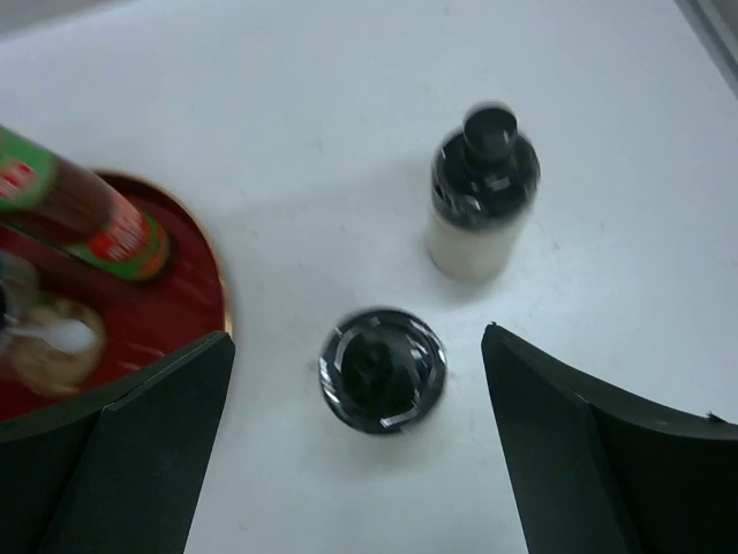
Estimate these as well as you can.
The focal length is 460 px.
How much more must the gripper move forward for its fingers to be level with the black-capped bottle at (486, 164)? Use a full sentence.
Ignoring sideways offset, the black-capped bottle at (486, 164) is ahead of the fingertips along the gripper's axis by 4.2 in.
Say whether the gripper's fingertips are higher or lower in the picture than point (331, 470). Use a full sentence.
In the picture, the gripper's fingertips appear higher than point (331, 470).
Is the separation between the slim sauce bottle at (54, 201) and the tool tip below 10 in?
yep
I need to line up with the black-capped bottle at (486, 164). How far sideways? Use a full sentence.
The left-right offset of the black-capped bottle at (486, 164) with respect to the end effector is 2.5 in to the right.
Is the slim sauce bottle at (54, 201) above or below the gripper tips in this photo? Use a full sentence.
The slim sauce bottle at (54, 201) appears above the gripper tips in the photo.
